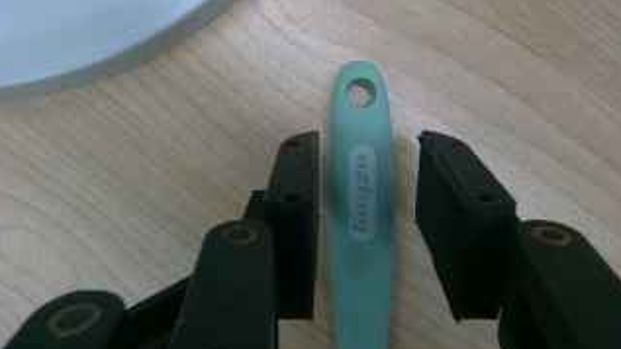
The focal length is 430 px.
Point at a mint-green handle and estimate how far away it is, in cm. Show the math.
Location: (361, 202)
Edge pixels: (330, 217), (392, 217)
Span in the image = 392 - 330 = 62 px
Actual span ≈ 1.4 cm
Distance from the camera = focal length · actual span / span in the image = 430 · 1.4 / 62 = 9.7 cm
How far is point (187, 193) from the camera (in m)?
0.114
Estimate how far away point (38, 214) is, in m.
0.112
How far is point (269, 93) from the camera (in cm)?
11.6
